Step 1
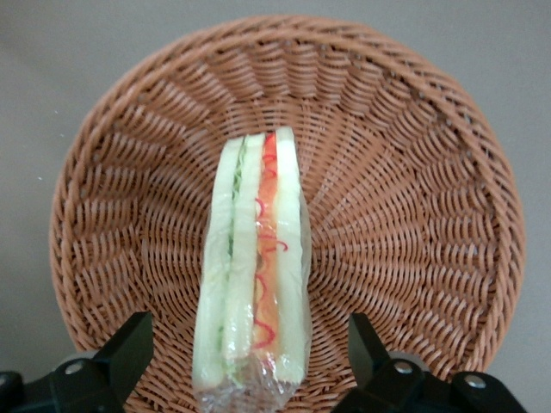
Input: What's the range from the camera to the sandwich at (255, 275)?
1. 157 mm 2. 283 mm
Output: 1
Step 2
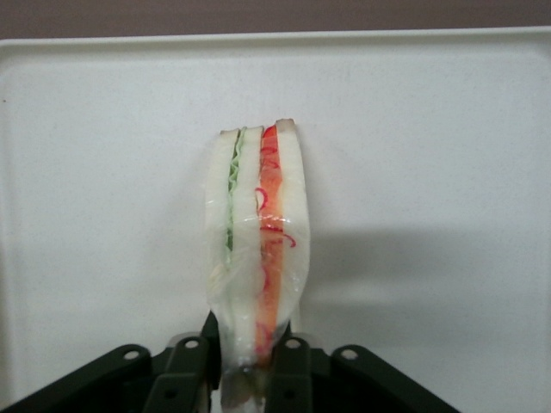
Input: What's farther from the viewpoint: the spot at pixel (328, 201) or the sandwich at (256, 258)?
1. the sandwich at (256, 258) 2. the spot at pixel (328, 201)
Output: 2
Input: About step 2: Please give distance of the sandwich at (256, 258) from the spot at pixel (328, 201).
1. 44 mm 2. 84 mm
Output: 2
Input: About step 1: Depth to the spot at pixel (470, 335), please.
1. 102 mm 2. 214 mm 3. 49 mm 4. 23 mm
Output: 2
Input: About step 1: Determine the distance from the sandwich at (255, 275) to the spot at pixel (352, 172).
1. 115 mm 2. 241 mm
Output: 1
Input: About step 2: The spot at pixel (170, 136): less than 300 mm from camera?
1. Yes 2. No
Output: 1
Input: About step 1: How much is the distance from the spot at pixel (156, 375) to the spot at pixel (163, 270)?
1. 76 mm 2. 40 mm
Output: 1
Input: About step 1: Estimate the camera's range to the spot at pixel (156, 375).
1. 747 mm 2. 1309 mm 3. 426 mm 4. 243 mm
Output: 4
